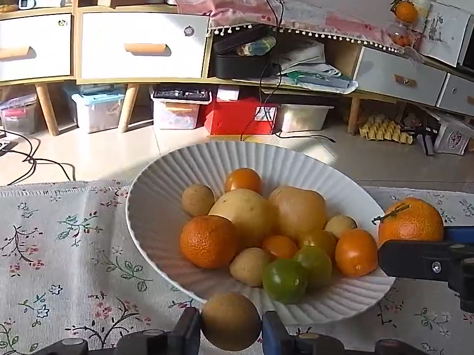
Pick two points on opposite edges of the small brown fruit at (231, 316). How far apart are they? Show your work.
Actual span ≈ 2.4 cm
Edge pixels: (231, 292), (231, 351)
Apparent span = 351 - 292 = 59 px
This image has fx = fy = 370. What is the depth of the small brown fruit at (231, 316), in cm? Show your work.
Distance = focal length · actual span / apparent span = 370 · 2.4 / 59 = 15.1 cm
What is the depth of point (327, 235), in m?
0.263
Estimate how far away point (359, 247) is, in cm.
24.3
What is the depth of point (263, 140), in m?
1.204
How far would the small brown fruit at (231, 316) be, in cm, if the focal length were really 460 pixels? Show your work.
Distance = focal length · actual span / apparent span = 460 · 2.4 / 59 = 18.7 cm
